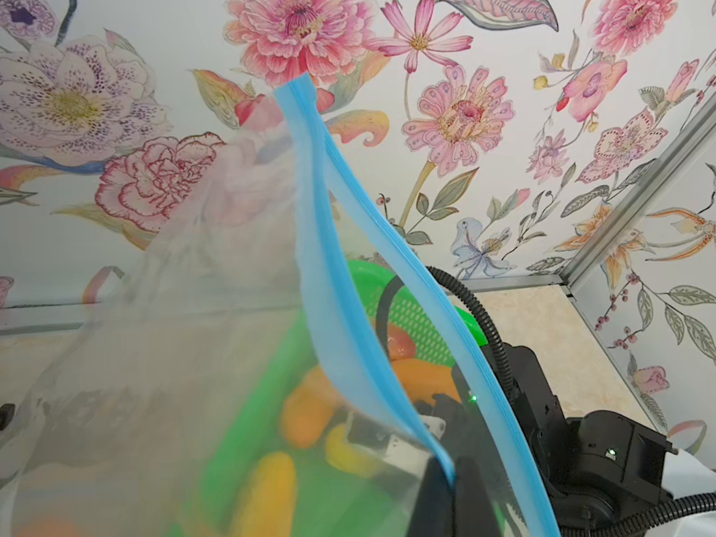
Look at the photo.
The Euclidean distance from the surface at [677, 451] to the surface at [435, 183] measures 40.1 centimeters.
The distance of the surface at [477, 165] from the surface at [18, 99] is about 46.6 centimeters.
From the viewpoint of this photo, the surface at [477, 165] is 60.4 centimeters away.
